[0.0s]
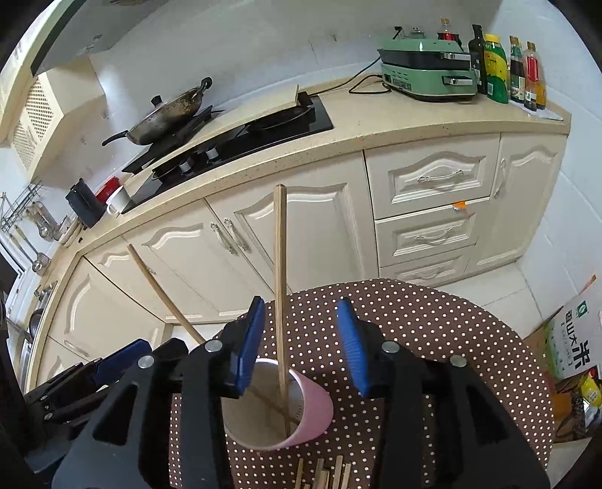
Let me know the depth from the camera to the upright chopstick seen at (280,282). 14.1 centimetres
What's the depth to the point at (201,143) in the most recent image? 56.6 centimetres
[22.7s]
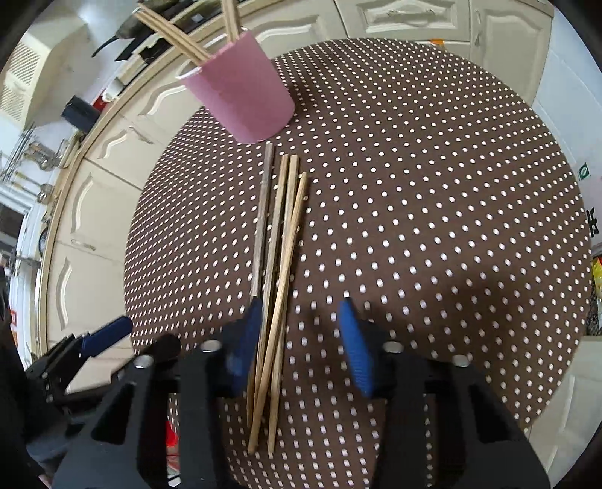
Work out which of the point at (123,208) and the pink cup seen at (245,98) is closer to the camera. The pink cup seen at (245,98)
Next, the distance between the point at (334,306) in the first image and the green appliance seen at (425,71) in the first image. 60.9 centimetres
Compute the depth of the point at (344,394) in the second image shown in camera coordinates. 13.0 centimetres
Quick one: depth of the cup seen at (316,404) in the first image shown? 15.7 centimetres
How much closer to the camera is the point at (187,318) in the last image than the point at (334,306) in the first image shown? 10.8 centimetres
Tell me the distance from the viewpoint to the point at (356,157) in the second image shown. 17.7 centimetres
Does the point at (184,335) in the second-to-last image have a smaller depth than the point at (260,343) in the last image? No
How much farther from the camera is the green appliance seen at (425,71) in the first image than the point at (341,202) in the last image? 23.7 centimetres
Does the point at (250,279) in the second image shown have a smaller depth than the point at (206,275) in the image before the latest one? Yes
